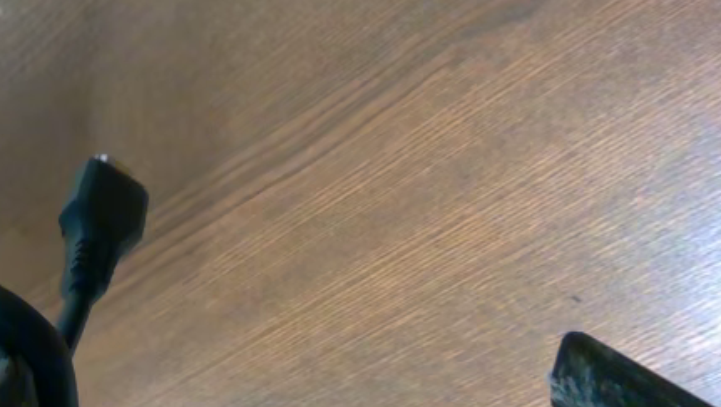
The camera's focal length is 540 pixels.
**In the actual world, point [445, 325] is how far from point [14, 185]? No need to be exact.**
~31cm.

**Is it more than 20cm from the camera to point [671, 156]? True or false?**
True.

**is point [586, 41] closer than 13cm to the camera
True or false?**
False.

**I'm wondering how far point [671, 156] is from point [567, 198]. No need to be exact.**
~5cm.

